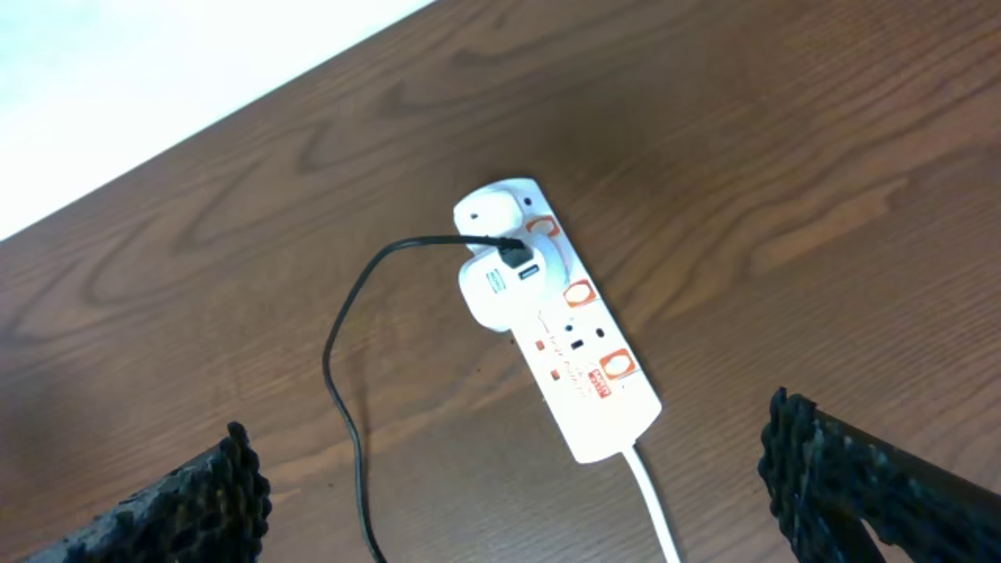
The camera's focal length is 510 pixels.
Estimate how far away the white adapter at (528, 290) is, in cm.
34.9
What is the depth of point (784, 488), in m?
0.09
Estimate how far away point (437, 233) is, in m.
0.41
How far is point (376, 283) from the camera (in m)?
0.41
